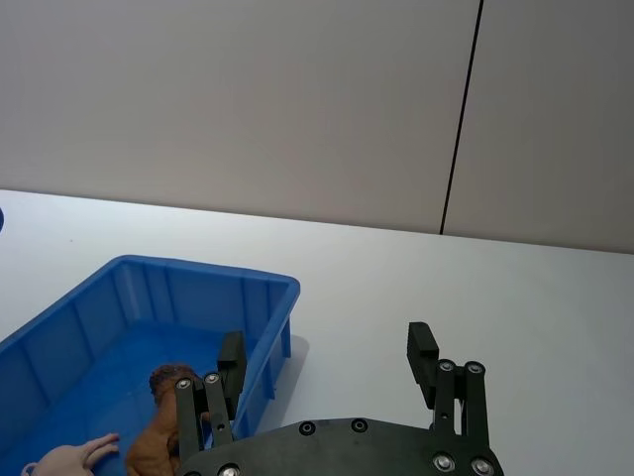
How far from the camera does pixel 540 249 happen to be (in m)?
0.528

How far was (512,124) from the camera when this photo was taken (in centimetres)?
48.4

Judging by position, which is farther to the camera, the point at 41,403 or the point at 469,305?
the point at 469,305

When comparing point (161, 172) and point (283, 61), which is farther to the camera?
point (161, 172)

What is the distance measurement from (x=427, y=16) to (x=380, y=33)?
0.056 metres

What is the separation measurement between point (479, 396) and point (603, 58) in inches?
18.74

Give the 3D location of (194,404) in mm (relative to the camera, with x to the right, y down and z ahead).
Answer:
(-42, 57, 133)

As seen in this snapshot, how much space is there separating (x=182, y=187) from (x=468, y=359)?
1.581 feet

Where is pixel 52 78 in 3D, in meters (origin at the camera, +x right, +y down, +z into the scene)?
(-0.392, -0.237, 0.575)

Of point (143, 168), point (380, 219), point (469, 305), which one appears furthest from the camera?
point (143, 168)

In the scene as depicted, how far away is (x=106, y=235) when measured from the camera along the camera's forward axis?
21.40 inches

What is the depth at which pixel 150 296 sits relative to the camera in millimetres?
369

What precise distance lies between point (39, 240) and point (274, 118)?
0.363 meters

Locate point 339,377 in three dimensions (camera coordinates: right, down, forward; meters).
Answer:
(0.020, 0.119, 0.335)

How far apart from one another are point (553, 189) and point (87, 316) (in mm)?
550

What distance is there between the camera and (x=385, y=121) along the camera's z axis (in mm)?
516

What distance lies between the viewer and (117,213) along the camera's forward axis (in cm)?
60.5

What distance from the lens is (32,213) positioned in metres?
0.595

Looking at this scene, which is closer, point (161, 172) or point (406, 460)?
point (406, 460)

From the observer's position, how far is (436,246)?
0.534 meters

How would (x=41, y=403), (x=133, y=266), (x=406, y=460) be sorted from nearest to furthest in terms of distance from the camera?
(x=406, y=460), (x=41, y=403), (x=133, y=266)

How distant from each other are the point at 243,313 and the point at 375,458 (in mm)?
269

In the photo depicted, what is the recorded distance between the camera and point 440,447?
0.331 feet
